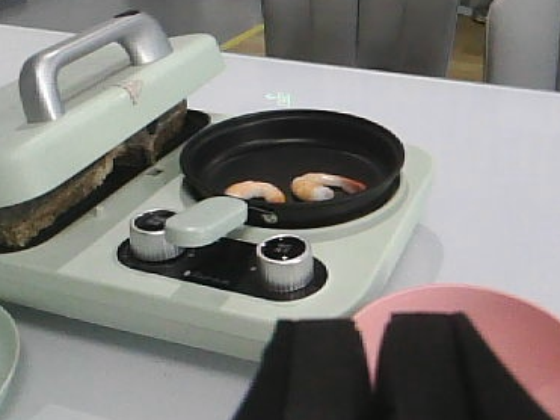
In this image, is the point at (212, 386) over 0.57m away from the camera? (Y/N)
N
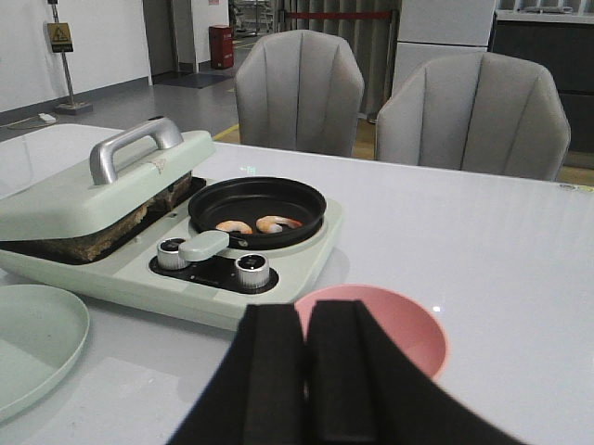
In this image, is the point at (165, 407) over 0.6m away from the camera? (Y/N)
N
